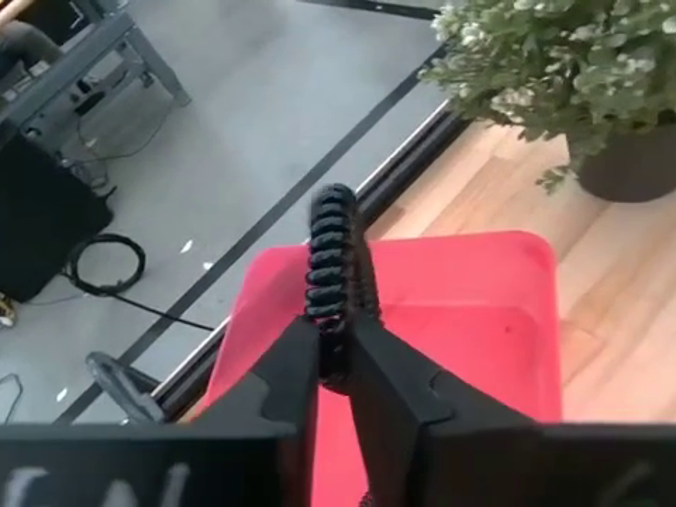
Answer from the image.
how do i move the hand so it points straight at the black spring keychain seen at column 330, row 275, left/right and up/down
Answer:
left 0.2 cm and up 1.7 cm
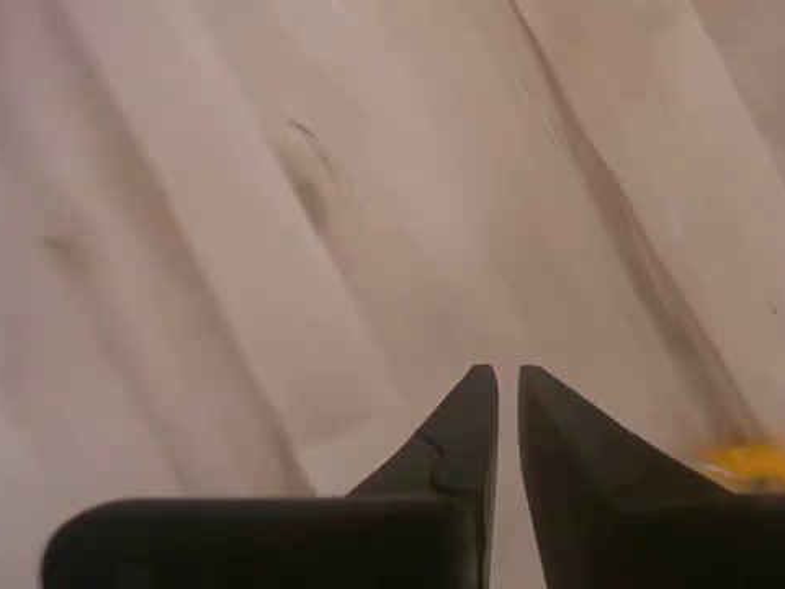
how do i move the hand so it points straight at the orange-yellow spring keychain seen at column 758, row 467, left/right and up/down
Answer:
right 8.5 cm and down 5.3 cm
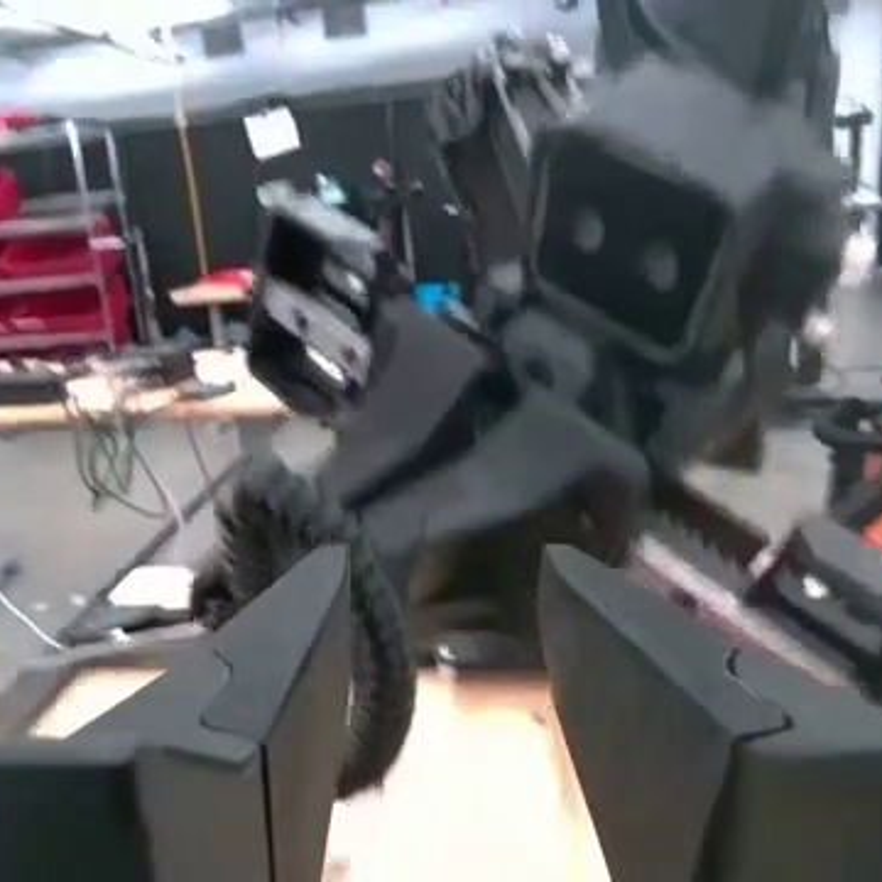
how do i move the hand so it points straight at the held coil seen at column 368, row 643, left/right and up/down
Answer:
left 1.2 cm and down 2.6 cm
